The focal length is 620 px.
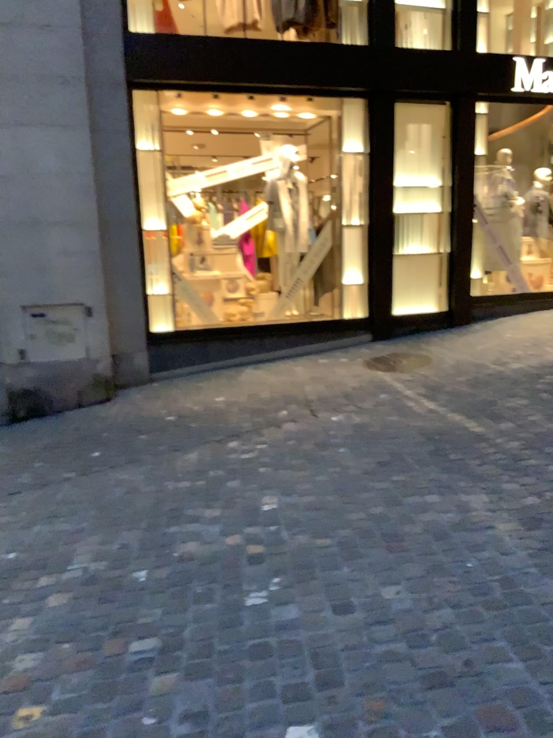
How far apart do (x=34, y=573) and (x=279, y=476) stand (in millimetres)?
1422

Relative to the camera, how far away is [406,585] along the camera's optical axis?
2.30 meters

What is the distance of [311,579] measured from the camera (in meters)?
2.43

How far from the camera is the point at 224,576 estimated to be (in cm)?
253

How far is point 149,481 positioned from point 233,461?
21.5 inches

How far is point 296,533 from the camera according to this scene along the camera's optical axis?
2846 mm

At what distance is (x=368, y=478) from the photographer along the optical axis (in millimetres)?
3396

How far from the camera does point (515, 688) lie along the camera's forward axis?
1.72m

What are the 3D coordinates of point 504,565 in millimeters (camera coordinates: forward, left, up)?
(2350, -873, -778)

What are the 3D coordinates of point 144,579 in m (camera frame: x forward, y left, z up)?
(2.61, 0.56, -0.92)

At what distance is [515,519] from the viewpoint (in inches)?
107

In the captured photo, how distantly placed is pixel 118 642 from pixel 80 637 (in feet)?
0.55

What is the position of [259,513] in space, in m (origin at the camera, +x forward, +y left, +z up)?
(3.13, 0.08, -0.77)

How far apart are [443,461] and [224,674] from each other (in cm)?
197

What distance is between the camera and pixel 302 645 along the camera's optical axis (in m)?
2.02

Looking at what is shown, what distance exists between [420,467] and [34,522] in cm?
217

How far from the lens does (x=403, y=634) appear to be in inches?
79.2
